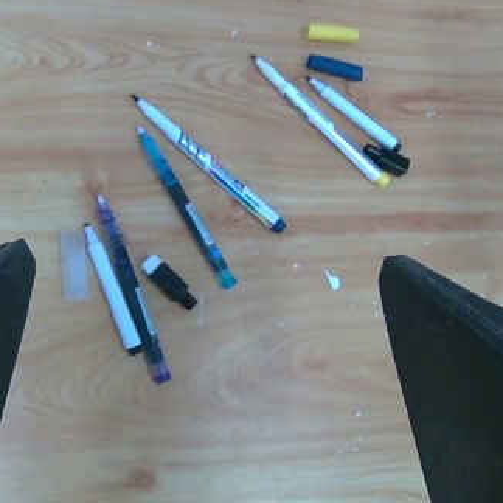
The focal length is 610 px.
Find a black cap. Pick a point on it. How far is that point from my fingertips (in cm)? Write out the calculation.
Where the fingertips would meet: pixel (203, 261), depth ~ 14.9 cm
Black cap: pixel (388, 160), depth ~ 43.4 cm
Ahead = object depth - fingertip depth = 43.4 - 14.9 = 28.5 cm
Right of the fingertips ~ 13.1 cm
Down from the fingertips ~ -3.6 cm
Straight-line distance = sqrt(ahead**2 + right**2 + down**2) = sqrt(28.5**2 + 13.1**2 + (-3.6)**2) = 31.6 cm
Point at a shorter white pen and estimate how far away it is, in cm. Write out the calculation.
Location: (101, 264)
Opposite edges: (87, 223), (135, 353)
Size in pixels = sqrt((135 - 87)**2 + (353 - 223)**2) = 139 px
True size ~ 8.3 cm
Depth = focal length * true size / size in pixels = 610 * 8.3 / 139 = 36.4 cm
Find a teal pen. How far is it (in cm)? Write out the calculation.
Location: (157, 160)
Opposite edges: (138, 127), (231, 287)
Size in pixels = sqrt((231 - 138)**2 + (287 - 127)**2) = 185 px
True size ~ 12.0 cm
Depth = focal length * true size / size in pixels = 610 * 12.0 / 185 = 39.6 cm
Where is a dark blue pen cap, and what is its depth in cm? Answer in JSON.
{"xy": [326, 64], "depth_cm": 44.5}
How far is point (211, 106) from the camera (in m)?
0.42
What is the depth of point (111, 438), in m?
0.35
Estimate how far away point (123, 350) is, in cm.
36.5
